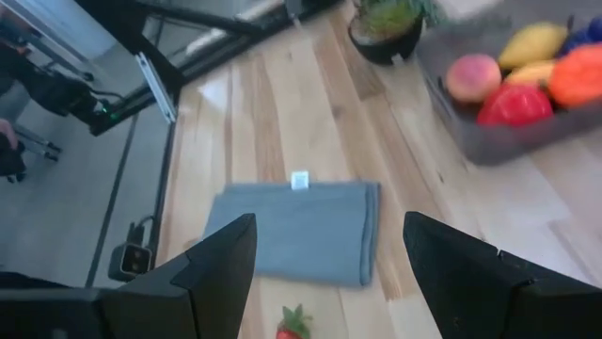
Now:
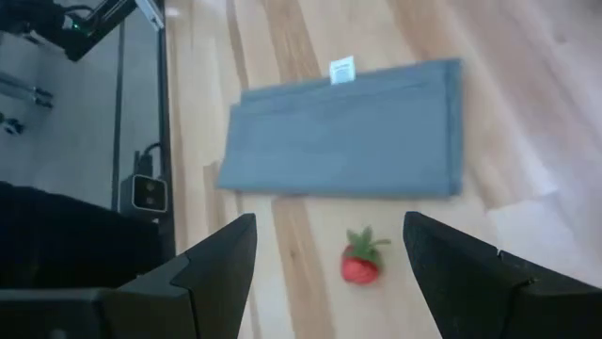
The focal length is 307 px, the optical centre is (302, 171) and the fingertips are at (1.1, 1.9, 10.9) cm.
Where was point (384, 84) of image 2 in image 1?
[326, 194]
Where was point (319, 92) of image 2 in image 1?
[281, 194]
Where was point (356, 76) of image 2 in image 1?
[308, 185]
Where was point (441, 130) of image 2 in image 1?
[359, 235]
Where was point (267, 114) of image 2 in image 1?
[242, 205]
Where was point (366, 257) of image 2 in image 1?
[295, 329]
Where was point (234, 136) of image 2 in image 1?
[213, 219]
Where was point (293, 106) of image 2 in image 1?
[261, 202]
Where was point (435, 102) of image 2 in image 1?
[357, 213]
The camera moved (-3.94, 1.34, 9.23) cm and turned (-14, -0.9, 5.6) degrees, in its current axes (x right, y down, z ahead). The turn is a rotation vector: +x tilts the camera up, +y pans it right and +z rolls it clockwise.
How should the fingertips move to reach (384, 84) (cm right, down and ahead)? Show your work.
Match in image 1: (326, 194)
Lens distortion: small
Without the rotation = (326, 194) rotated by (14, 0.9, -5.6) degrees = (330, 116)
Parallax in x = 330 − 384 = -54 px
Pixels from centre = 330 − 302 = 28 px
Depth = (focal length × move right − pixels from centre × move ahead) ÷ parallax = (307 × (-3.94) − 28 × 9.23) ÷ (-54) = (-1209.58 − 258.44) ÷ (-54) = -1468.02 ÷ (-54) = 27.2 cm
Right of the camera = (x − centre x) × depth ÷ focal length = (384 − 302) × 27.2 ÷ 307 = 7.3 cm
Down from the camera = (y − centre y) × depth ÷ focal length = (84 − 171) × 27.2 ÷ 307 = -7.7 cm
Offset = (right, down, depth) − fingertips = (7.3, -7.7, 27.2) − (1.1, 1.9, 10.9) = (6.2, -9.6, 16.3) cm
Would closing now pinch that exact spot? no
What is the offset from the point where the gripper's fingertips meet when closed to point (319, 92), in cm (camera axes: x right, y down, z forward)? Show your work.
Match in image 1: (281, 194)
Lens distortion: small
Without the rotation = (281, 194) rotated by (14, 0.9, -5.6) degrees = (284, 120)
Parallax in x = 284 − 319 = -35 px
Pixels from centre = 284 − 302 = -18 px
Depth = (focal length × move right − pixels from centre × move ahead) ÷ parallax = (307 × (-3.94) − (-18) × 9.23) ÷ (-35) = (-1209.58 − (-166.14)) ÷ (-35) = -1043.44 ÷ (-35) = 29.8 cm
Right of the camera = (x − centre x) × depth ÷ focal length = (319 − 302) × 29.8 ÷ 307 = 1.7 cm
Down from the camera = (y − centre y) × depth ÷ focal length = (92 − 171) × 29.8 ÷ 307 = -7.7 cm
Offset = (right, down, depth) − fingertips = (1.7, -7.7, 29.8) − (1.1, 1.9, 10.9) = (0.6, -9.6, 18.9) cm
Would closing now pinch that exact spot? no
